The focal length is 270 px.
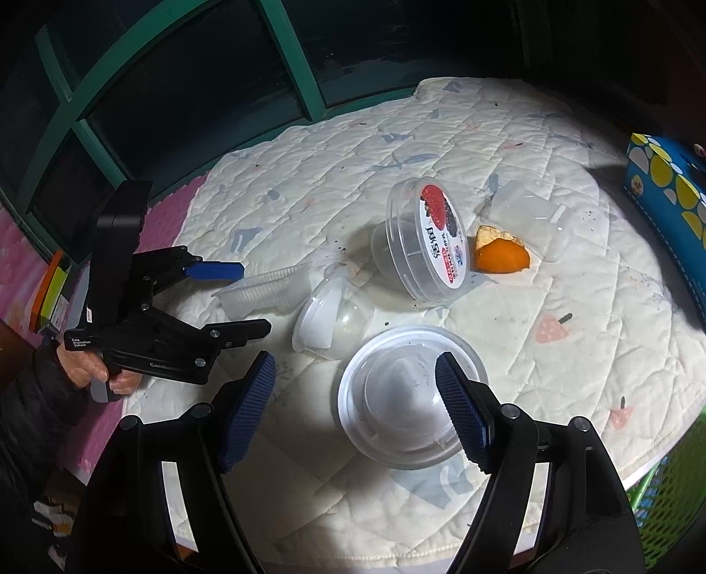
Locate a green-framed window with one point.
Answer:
(176, 88)

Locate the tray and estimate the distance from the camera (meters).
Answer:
(260, 287), 0.234 meters

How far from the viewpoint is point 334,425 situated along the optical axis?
0.171 metres

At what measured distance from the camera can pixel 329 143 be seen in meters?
0.434

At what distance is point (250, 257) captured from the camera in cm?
30.6

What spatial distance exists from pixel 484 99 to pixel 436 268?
49.0 centimetres

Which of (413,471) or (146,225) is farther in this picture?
(146,225)

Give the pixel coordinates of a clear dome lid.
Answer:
(406, 397)

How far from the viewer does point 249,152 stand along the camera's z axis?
0.534m

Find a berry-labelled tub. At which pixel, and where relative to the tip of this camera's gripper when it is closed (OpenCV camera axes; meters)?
(428, 238), offset (0.042, -0.064, 0.027)

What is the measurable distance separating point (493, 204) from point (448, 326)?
14.4 cm

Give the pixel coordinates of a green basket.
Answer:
(670, 499)

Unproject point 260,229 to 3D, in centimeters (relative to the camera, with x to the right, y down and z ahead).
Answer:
(-12.3, -7.2, 33.3)

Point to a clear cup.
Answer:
(529,217)

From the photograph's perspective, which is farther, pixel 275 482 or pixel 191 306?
pixel 191 306

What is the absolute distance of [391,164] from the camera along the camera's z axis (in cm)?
33.7

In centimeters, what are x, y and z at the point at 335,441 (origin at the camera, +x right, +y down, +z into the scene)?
(-1.4, 10.7, 16.4)

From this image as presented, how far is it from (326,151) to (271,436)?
1.365 ft

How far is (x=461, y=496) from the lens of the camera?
118 mm

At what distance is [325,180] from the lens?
0.359 meters

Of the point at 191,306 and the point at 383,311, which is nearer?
the point at 383,311

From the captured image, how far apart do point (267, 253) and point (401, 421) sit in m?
0.232

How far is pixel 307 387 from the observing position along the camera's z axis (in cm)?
19.5
